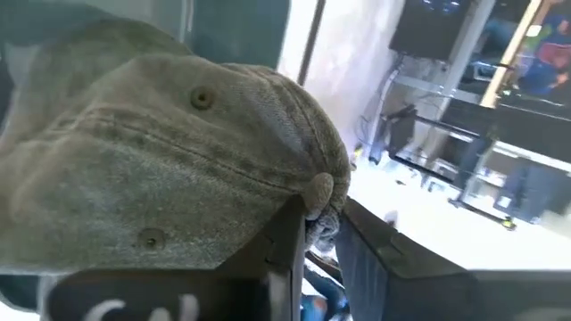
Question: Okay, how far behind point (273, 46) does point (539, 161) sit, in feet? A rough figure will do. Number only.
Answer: 7

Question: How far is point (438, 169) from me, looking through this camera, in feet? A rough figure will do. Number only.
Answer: 10

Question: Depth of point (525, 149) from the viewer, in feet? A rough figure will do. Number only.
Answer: 8

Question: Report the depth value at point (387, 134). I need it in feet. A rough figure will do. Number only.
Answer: 10

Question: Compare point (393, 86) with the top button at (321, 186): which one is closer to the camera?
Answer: top button at (321, 186)

